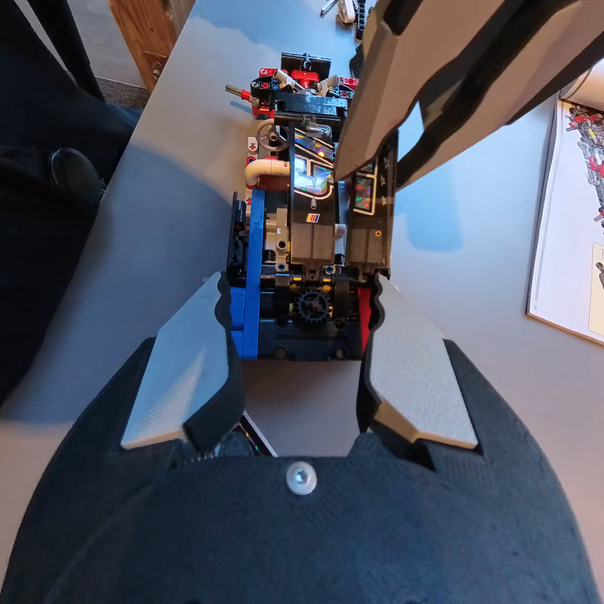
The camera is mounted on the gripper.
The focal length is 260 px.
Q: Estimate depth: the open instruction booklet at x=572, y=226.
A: 23.2 cm
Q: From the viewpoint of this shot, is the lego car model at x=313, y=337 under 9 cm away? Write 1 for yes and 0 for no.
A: 0
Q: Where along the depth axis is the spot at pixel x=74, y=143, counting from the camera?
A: 16.3 cm
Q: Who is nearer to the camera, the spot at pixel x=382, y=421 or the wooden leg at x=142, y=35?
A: the spot at pixel x=382, y=421
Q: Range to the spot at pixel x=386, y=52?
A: 9.1 cm
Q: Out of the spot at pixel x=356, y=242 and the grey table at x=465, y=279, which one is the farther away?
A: the grey table at x=465, y=279
